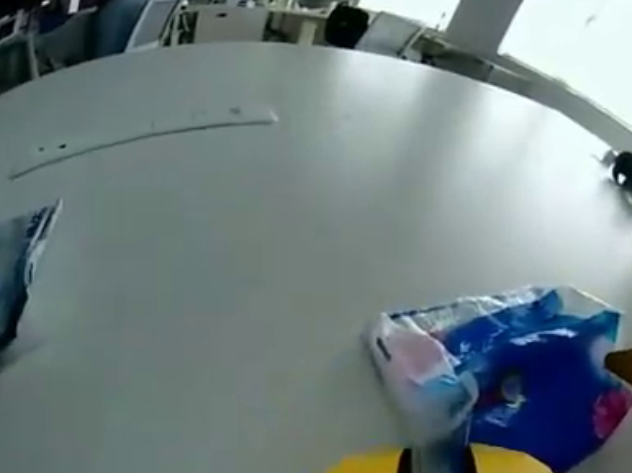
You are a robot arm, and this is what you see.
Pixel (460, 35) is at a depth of 245.3 cm.
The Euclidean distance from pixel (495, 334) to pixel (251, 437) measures 11.9 cm.
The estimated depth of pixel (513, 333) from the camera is 13.9 cm.
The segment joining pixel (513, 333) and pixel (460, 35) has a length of 311.0 cm.
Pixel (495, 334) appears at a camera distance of 14.1 cm.
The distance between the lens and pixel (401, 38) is 210.4 cm.
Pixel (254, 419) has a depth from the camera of 12.4 cm.
